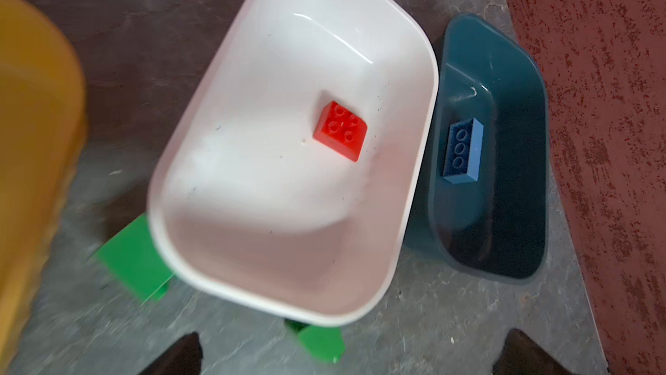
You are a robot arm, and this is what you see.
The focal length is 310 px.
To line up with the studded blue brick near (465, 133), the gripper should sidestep right.
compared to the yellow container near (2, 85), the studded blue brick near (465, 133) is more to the right in this shot.
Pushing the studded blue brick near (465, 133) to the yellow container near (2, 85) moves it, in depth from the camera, closer
